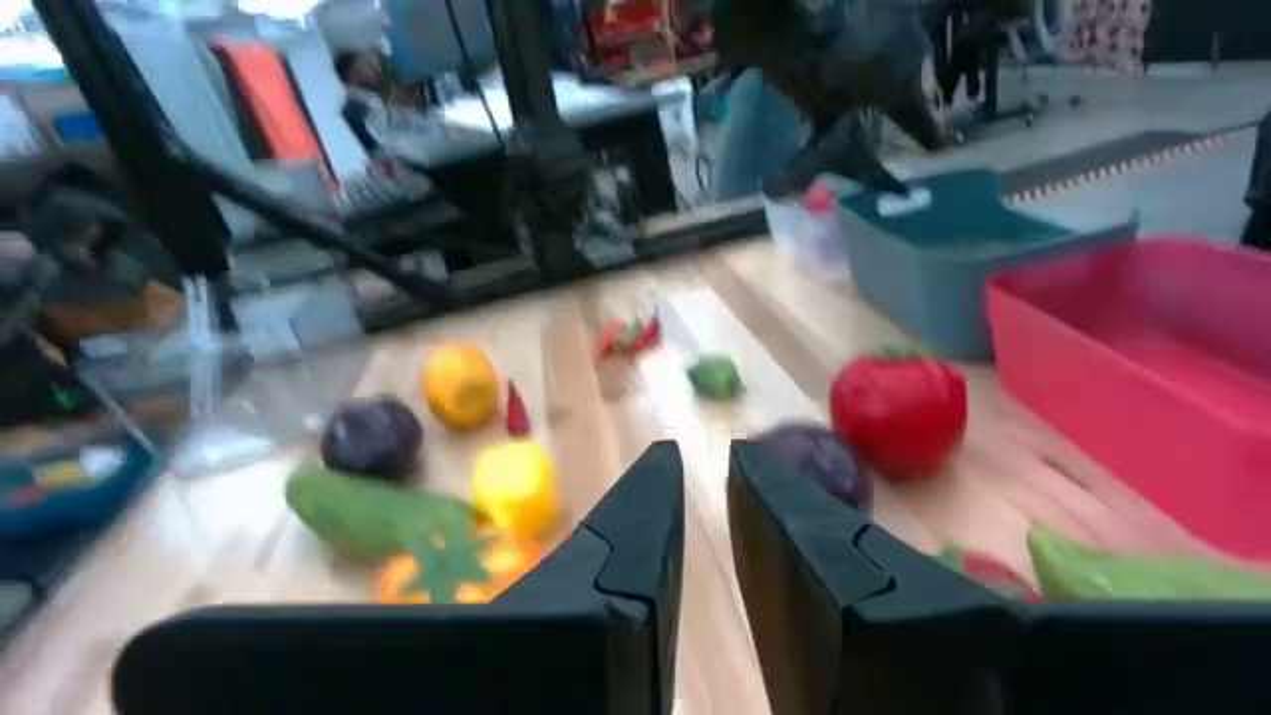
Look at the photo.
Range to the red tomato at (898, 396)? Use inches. 12.2 inches from the camera.
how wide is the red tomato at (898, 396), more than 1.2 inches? yes
